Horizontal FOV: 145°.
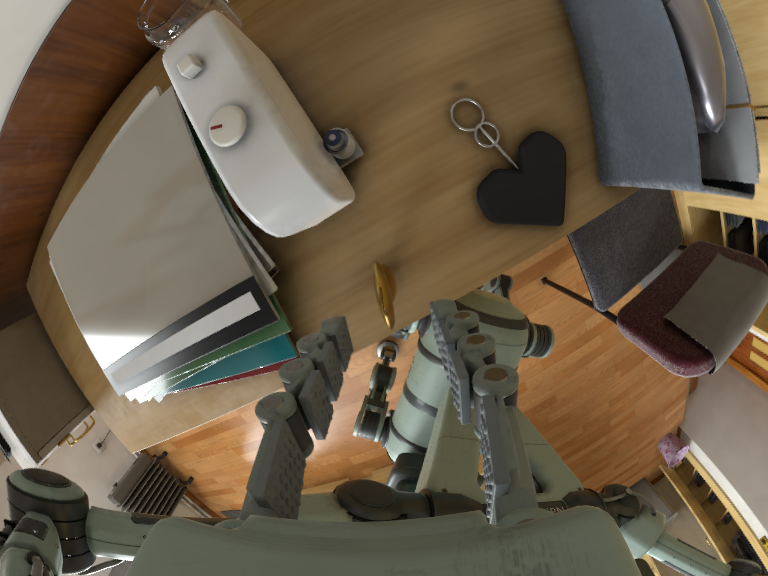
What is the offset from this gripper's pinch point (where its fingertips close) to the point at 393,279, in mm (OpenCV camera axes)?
(5, -34, 112)

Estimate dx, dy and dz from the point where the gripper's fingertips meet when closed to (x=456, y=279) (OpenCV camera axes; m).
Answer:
(0.072, -0.036, 0.158)

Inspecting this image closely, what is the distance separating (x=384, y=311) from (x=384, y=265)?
6.5 cm

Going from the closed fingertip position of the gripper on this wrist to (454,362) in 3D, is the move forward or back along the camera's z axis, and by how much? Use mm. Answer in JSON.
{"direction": "back", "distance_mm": 47}

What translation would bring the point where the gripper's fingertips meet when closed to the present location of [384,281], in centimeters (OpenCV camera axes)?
(-0.2, -3.2, 8.0)

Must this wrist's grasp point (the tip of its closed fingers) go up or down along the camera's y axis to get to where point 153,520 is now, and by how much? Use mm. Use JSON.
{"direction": "down", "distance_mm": 177}

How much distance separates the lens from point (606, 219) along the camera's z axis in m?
0.613

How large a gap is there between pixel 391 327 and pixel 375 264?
0.170 ft

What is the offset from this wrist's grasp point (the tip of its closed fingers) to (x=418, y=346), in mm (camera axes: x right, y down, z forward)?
(78, 110, 550)

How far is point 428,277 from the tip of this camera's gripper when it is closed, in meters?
0.168

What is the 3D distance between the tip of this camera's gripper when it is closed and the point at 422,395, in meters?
0.583

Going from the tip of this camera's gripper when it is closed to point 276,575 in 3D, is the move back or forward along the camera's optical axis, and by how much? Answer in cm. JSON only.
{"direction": "back", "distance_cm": 12.0}

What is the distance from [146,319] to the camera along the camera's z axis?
25.8 centimetres

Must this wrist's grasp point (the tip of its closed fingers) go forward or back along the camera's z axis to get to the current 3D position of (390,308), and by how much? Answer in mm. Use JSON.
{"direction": "forward", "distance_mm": 83}

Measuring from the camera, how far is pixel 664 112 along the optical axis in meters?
0.139

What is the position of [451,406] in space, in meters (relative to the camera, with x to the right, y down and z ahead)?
(0.122, 0.215, 0.511)

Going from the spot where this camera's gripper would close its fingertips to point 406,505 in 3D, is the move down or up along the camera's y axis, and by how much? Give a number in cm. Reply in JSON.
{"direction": "down", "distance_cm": 22.6}

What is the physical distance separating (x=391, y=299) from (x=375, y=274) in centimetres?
2.5

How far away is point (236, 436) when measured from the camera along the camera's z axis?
1.495m

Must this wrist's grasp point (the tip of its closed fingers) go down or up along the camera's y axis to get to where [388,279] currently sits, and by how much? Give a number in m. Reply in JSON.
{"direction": "up", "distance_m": 0.034}
